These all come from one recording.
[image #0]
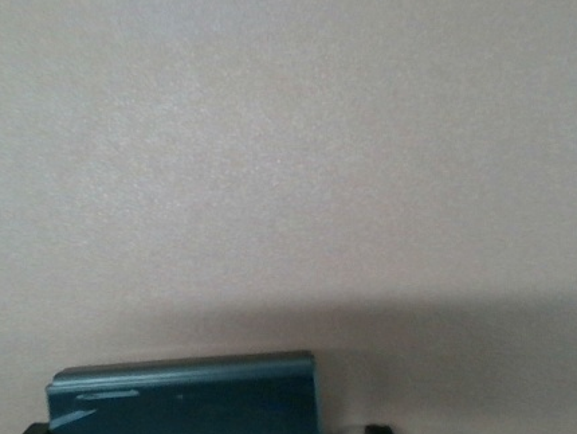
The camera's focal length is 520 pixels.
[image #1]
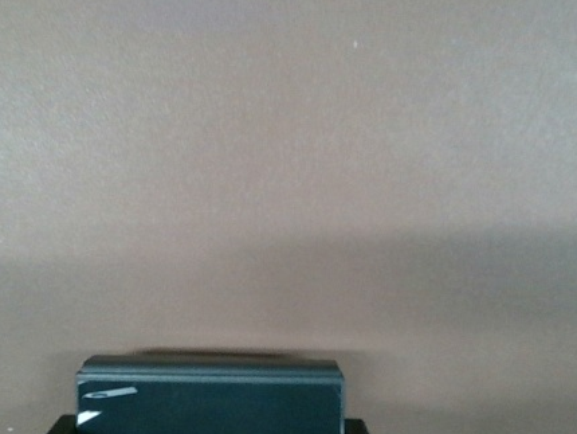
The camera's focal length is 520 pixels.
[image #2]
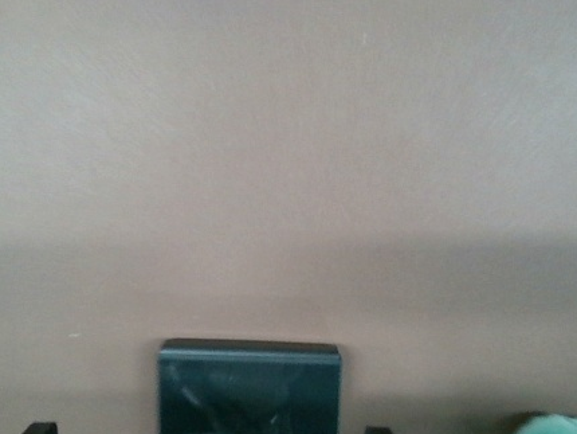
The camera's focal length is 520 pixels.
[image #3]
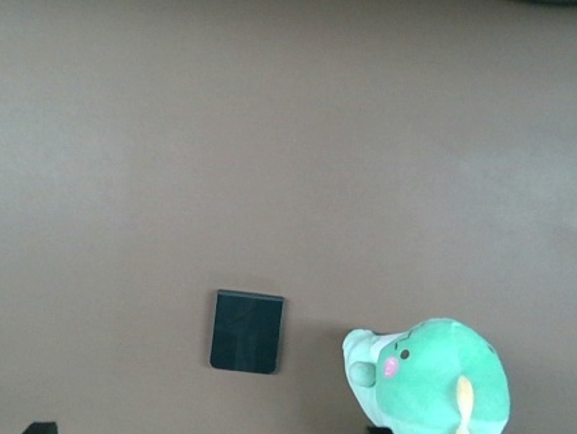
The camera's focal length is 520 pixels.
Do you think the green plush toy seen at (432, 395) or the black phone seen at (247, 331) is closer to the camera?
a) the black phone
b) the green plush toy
b
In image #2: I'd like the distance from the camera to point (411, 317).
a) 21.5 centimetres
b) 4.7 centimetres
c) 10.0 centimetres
a
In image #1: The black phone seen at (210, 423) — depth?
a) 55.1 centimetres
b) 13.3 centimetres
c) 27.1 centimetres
b
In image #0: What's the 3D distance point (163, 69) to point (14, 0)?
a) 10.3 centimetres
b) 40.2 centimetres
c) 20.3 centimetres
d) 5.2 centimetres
d
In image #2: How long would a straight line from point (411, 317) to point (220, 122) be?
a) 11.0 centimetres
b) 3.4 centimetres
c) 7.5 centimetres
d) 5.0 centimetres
a
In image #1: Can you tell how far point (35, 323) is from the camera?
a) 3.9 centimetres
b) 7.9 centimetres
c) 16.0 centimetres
c
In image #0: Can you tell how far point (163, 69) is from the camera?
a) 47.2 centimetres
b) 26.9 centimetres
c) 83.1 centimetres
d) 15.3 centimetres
d
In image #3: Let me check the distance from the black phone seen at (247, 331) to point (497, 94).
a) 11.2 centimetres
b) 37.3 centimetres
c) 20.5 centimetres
b
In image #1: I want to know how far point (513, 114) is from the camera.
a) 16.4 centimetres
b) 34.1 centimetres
a
